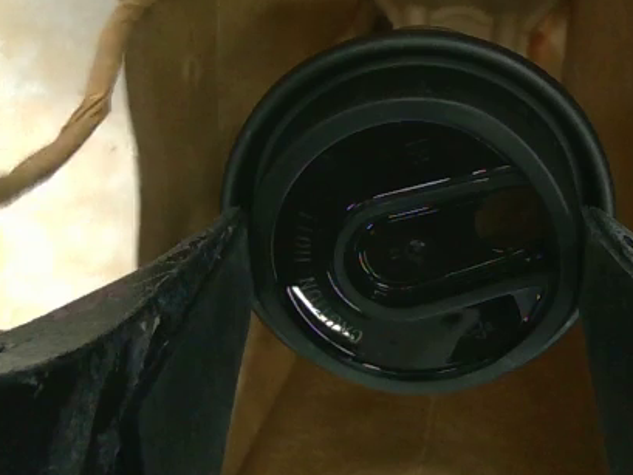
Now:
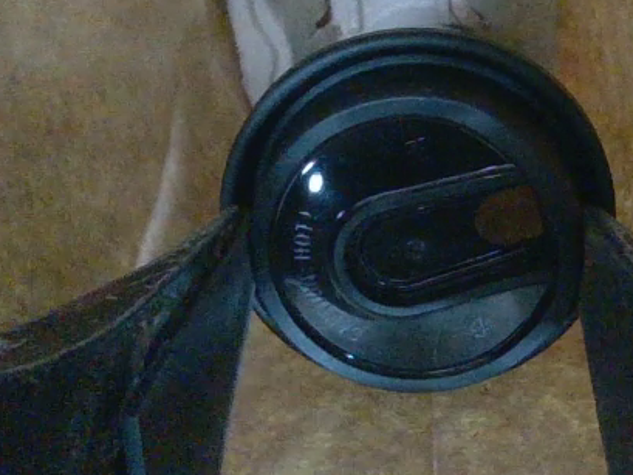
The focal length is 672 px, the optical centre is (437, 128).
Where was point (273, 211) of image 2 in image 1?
moved
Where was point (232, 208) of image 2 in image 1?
on the gripper
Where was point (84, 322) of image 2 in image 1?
on the gripper
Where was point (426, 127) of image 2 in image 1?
moved
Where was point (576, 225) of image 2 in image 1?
on the gripper
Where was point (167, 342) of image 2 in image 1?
on the gripper
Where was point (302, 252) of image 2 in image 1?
moved
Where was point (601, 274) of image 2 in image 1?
on the gripper
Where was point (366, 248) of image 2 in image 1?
moved
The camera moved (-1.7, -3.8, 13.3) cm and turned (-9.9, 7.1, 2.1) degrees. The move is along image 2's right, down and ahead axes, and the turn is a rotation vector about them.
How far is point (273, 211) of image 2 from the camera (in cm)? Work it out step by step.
Same point in image 1: it moved, so can't triangulate
Depth by eye ≈ 13.3 cm
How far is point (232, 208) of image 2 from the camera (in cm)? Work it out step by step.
Same point in image 1: it moves with the camera, so can't triangulate
Depth by eye ≈ 13.7 cm
